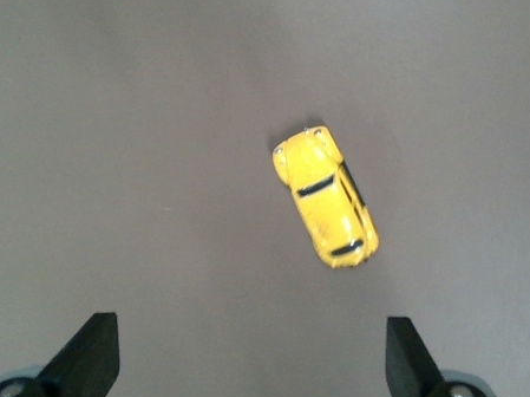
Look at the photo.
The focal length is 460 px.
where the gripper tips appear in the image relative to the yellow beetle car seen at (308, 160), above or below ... below
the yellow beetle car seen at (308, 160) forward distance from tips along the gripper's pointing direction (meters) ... 0.16
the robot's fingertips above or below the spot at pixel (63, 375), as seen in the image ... above
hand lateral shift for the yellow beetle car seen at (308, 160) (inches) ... right 1
